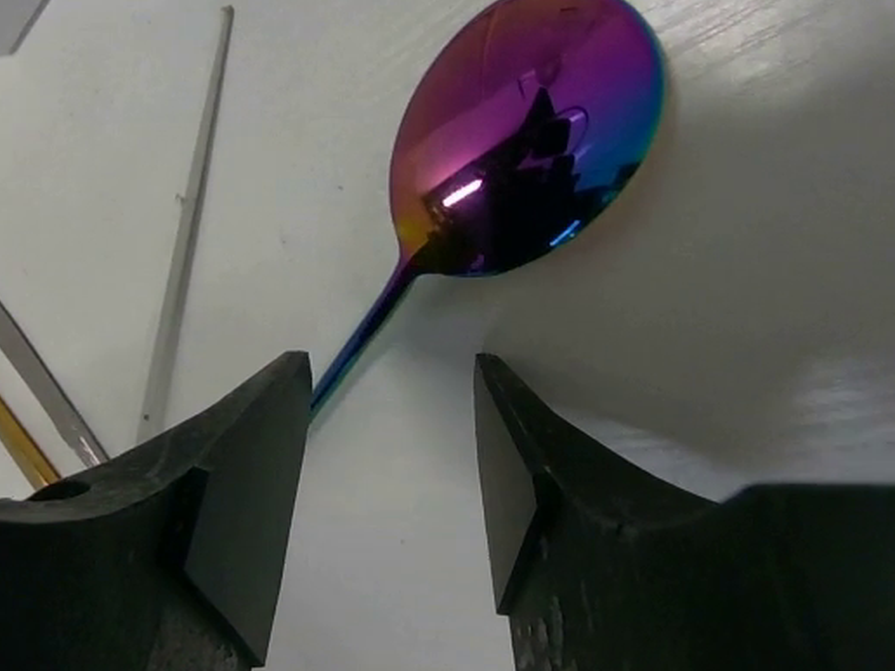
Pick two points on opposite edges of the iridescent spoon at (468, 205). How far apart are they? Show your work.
True size ≈ 3.3 cm
Endpoints: (397, 134), (526, 263)
Apparent size = √((526 − 397)² + (263 − 134)²) = 182 px
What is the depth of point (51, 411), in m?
0.272
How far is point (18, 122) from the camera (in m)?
0.214
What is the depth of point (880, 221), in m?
0.102
